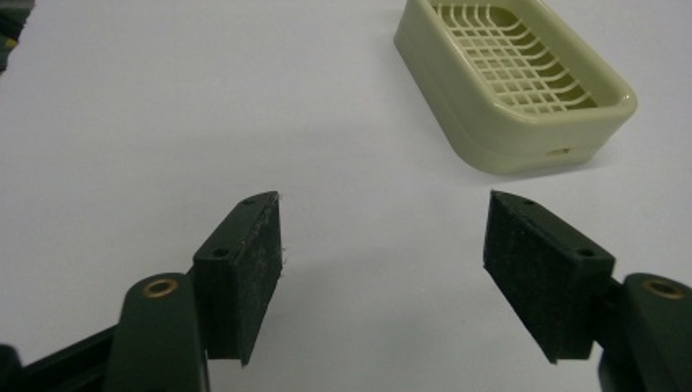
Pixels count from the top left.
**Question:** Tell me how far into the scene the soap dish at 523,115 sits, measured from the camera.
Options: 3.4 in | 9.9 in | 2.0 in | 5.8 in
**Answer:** 5.8 in

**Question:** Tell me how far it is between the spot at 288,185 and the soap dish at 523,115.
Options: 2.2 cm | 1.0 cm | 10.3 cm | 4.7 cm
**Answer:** 10.3 cm

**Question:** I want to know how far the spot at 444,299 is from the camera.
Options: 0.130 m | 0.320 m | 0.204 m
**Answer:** 0.130 m

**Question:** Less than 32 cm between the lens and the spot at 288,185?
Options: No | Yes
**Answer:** Yes

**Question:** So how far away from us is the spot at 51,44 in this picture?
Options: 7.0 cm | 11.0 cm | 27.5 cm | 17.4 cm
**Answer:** 17.4 cm

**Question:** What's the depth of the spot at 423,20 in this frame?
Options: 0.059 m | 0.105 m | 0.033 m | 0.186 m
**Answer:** 0.186 m

